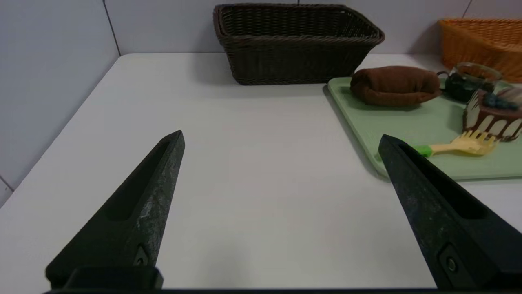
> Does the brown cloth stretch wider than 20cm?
No.
